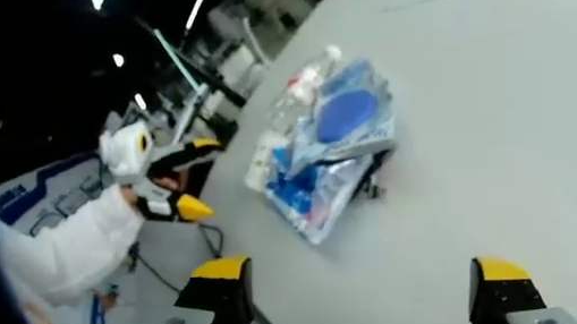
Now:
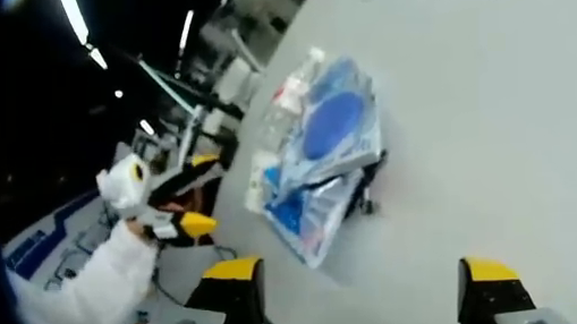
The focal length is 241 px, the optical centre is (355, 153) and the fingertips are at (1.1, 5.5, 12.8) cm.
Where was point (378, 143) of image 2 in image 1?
[393, 134]
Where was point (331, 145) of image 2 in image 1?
[344, 132]
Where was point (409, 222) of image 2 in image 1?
[412, 210]
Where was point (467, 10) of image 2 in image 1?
[481, 34]
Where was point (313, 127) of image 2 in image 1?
[326, 116]
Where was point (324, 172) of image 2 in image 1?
[340, 152]
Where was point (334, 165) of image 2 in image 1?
[350, 147]
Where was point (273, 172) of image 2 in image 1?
[282, 152]
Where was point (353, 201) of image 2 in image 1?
[360, 184]
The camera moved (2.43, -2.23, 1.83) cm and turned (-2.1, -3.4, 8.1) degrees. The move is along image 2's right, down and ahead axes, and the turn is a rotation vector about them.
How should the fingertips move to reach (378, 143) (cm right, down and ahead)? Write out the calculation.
Match in image 1: (393, 134)
Lens distortion: small
With the camera's turn undone = (393, 134) rotated by (2.1, 3.4, -8.1) degrees = (404, 119)
Parallax in x = 404 − 378 = 26 px
Pixels from centre = 404 − 355 = 49 px
Depth = (focal length × move right − pixels from centre × move ahead) / parallax = (241 × 2.43 − 49 × 1.83) / 26 = (585.63 − 89.67) / 26 = 495.96 / 26 = 19.1 cm
Right of the camera = (x − centre x) × depth / focal length = (378 − 355) × 19.1 / 241 = 1.8 cm
Down from the camera = (y − centre y) × depth / focal length = (143 − 153) × 19.1 / 241 = -0.8 cm
Offset = (right, down, depth) − fingertips = (1.8, -0.8, 19.1) − (1.1, 5.5, 12.8) = (0.7, -6.3, 6.3) cm
Would closing now pinch that exact spot? no
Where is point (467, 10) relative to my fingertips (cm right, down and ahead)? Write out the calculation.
Match in image 1: (481, 34)
Lens distortion: large, but it mostly cancels out here
With the camera's turn undone = (481, 34) rotated by (2.1, 3.4, -8.1) degrees = (483, 0)
Parallax in x = 483 − 467 = 16 px
Pixels from centre = 483 − 355 = 128 px
Depth = (focal length × move right − pixels from centre × move ahead) / parallax = (241 × 2.43 − 128 × 1.83) / 16 = (585.63 − 234.24) / 16 = 351.39 / 16 = 22.0 cm
Right of the camera ≈ 13.0 cm
Down from the camera ≈ -16.5 cm
Offset = (right, down, depth) − fingertips = (13.0, -16.5, 22.0) − (1.1, 5.5, 12.8) = (11.9, -22.0, 9.2) cm
Would closing now pinch that exact spot? no
